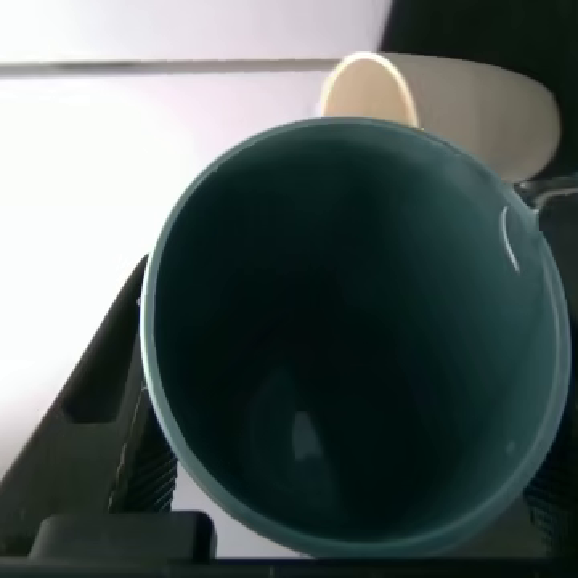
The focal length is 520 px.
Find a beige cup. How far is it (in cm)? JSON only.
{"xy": [479, 105], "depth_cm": 22.2}
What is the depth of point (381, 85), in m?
0.237
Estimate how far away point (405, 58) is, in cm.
21.7
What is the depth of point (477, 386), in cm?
10.5
